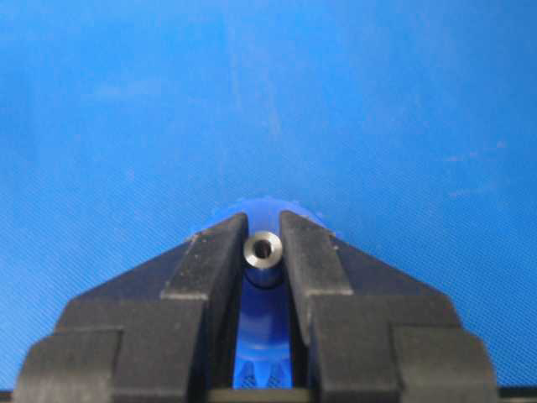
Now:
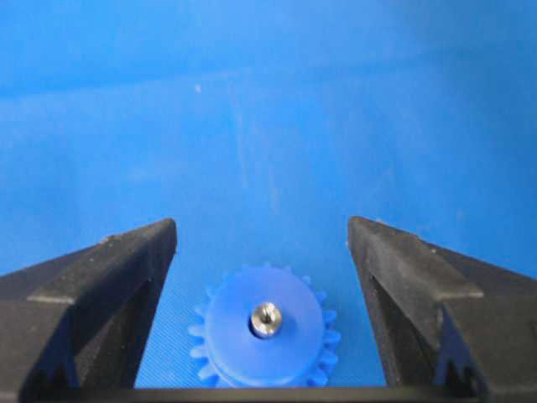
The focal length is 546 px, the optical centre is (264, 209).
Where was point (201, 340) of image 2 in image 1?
hidden
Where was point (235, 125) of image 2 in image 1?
[223, 34]
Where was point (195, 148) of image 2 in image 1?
[176, 61]
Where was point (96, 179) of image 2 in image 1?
[59, 100]
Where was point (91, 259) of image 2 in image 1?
on the gripper
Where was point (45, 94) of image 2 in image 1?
out of view
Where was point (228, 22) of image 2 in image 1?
out of view
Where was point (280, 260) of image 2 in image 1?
[280, 189]
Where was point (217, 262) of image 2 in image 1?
[205, 192]
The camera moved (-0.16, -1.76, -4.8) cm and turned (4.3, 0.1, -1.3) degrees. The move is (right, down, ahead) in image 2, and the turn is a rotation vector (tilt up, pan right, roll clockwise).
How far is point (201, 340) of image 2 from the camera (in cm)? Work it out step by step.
In image 1: hidden, so can't triangulate
Depth: about 22.9 cm
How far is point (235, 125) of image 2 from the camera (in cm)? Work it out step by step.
In image 1: (223, 34)
Lens distortion: small
With the camera's turn undone = (223, 34) rotated by (-4.3, -0.1, 1.3) degrees = (226, 77)
Shift in y = 77 - 125 = -48 px
Pixels from centre = 77 - 209 = -132 px
Depth = (focal length * move down - pixels from centre * move ahead) / shift = (546 * (-1.76) - (-132) * (-4.8)) / (-48) = (-960.96 - 633.6) / (-48) = -1594.56 / (-48) = 33.2 cm
